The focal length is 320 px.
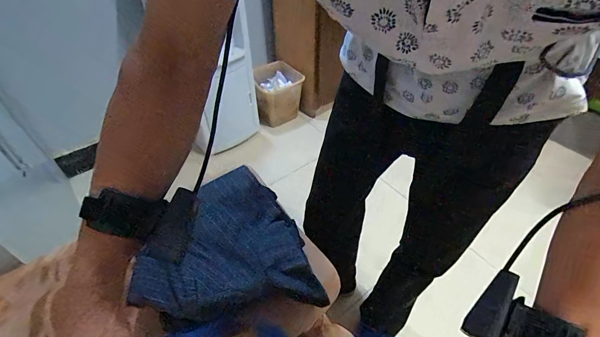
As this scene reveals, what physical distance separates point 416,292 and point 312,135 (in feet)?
3.544

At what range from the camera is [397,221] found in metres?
1.047

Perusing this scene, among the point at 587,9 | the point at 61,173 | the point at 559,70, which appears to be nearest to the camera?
the point at 587,9

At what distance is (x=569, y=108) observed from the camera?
0.380 m

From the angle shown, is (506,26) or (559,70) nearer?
(506,26)

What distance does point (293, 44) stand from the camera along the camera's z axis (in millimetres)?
1629

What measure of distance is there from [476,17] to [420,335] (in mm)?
963

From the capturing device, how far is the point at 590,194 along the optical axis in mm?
270

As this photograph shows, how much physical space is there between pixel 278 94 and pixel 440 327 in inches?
48.14

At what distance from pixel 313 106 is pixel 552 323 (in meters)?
1.588

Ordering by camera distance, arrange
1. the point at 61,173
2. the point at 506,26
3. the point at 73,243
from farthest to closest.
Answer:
the point at 61,173 → the point at 73,243 → the point at 506,26

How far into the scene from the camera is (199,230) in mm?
529

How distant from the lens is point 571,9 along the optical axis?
0.609 ft

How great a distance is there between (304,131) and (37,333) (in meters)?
1.388

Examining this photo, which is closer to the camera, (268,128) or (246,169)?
(246,169)

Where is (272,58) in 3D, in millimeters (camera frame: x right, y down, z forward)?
(-144, -576, 1655)

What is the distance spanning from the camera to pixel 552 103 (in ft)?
1.228

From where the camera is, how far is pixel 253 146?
164.7cm

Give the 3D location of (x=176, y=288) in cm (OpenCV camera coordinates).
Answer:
(-18.4, 17.9, 48.7)

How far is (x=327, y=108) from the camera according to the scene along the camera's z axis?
1.822m

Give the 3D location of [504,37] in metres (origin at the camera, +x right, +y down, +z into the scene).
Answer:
(0.150, -0.096, 0.226)

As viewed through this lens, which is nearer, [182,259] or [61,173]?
[182,259]

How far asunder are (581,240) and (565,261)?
2.2cm
